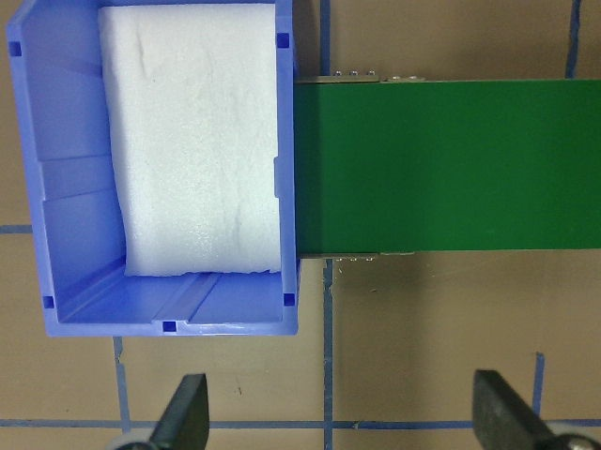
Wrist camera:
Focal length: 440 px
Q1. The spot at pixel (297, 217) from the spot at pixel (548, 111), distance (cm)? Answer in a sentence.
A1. The spot at pixel (297, 217) and the spot at pixel (548, 111) sit about 23.6 cm from each other.

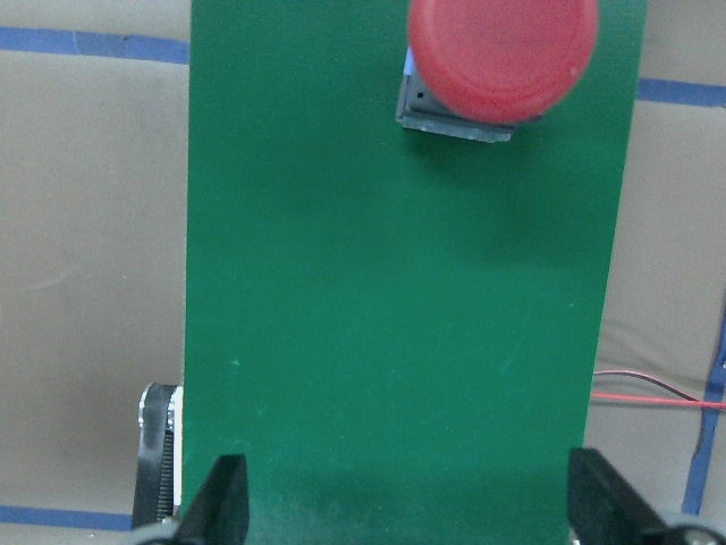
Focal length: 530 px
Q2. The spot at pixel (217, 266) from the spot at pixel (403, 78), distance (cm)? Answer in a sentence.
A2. The spot at pixel (217, 266) and the spot at pixel (403, 78) sit about 9.0 cm from each other.

